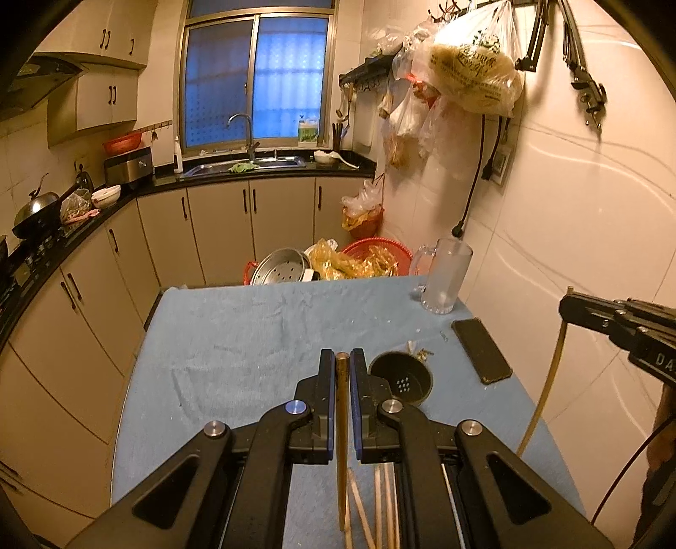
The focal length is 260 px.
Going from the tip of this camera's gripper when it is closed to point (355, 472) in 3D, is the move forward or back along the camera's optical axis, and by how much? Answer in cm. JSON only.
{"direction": "forward", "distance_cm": 14.3}

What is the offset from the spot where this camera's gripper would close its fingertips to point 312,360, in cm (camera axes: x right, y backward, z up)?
(-4.2, -29.0, -8.2)

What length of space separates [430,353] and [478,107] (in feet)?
1.842

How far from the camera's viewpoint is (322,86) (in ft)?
4.982

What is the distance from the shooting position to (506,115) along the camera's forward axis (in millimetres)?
398

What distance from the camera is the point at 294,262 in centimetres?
92.5

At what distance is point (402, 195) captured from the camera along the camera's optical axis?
3.584 ft

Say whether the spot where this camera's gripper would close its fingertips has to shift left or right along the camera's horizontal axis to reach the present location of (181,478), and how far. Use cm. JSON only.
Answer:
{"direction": "left", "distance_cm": 4.4}

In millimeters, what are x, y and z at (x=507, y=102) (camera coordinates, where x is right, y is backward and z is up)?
(370, -359, 408)

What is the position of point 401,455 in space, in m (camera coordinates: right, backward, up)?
(0.018, -0.061, -0.046)

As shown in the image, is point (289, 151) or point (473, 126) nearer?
point (473, 126)

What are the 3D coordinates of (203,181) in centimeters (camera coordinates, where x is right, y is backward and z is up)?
(-73.5, -119.2, 59.2)

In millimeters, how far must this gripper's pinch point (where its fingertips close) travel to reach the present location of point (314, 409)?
50

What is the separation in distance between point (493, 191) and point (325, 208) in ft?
3.405

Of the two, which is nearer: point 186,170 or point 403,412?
point 403,412

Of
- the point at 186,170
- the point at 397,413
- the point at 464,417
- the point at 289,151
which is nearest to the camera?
the point at 397,413

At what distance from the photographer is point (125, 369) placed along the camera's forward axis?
0.962 meters

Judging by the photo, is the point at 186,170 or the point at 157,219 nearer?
the point at 157,219

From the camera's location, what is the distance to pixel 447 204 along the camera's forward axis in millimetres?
776

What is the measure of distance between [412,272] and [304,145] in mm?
1583

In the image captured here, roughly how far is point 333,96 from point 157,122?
1.315 meters

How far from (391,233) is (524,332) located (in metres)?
0.860

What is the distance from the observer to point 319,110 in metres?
1.635

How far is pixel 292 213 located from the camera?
4.693 feet

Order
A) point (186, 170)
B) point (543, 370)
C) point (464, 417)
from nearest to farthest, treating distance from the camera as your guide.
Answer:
point (464, 417), point (543, 370), point (186, 170)

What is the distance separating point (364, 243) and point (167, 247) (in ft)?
4.008

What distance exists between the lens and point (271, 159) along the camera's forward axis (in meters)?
1.539
